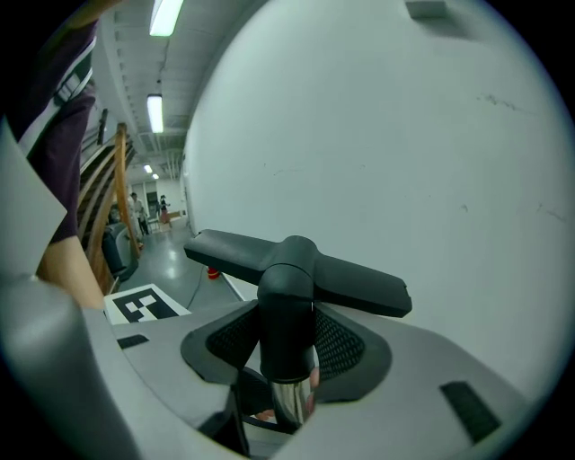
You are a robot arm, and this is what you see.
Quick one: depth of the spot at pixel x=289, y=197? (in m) Approximately 0.381 metres.
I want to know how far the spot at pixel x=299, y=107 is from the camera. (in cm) The depth is 28.0 centimetres.
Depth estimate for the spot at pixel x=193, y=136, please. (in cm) 126.0 centimetres from the camera.
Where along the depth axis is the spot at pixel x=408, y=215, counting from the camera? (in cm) 17.9 centimetres.
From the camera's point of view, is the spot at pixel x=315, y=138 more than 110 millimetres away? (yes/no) Yes.
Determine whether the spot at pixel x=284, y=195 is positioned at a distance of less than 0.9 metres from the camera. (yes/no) Yes.
